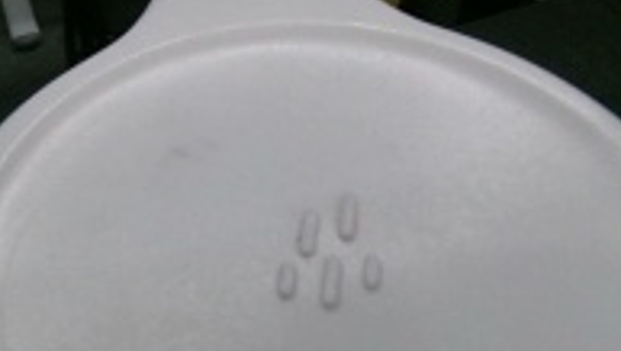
camera depth of the surface at (236,159): 80 millimeters.
camera depth of the surface at (419,114): 86 millimeters.
camera depth of the white lid at pixel (352,310): 71 millimeters.
